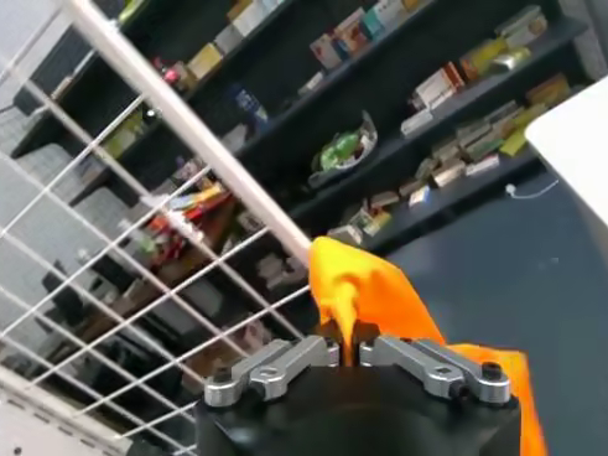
(1) Find the distance between the surface at x=323, y=27 and the surface at x=16, y=108. Use metres. Just the number.
Solution: 1.43
(2) Determine whether the surface at x=239, y=46 is positioned at a distance of less than 0.6 m from the camera. True or false?
Solution: false
(3) What depth would a depth sensor at the camera report for the surface at x=208, y=296 (metres)? Just the number.
Solution: 2.46
(4) Give me the depth of the surface at x=112, y=273. Use metres. Just the number.
Solution: 1.82
(5) Estimate depth: the surface at x=16, y=108. Use metres. Just the number.
Solution: 1.90
(6) Report the point-to-point distance between the surface at x=112, y=273 and the surface at x=239, y=46. Use metres. Just the number.
Solution: 1.10
(7) What distance is there between the surface at x=531, y=218 and the surface at x=208, y=296 (metres)? Just the number.
Solution: 1.77
(8) Along the viewing direction, how far away is the surface at x=65, y=45 (metres)? Just the number.
Solution: 1.76
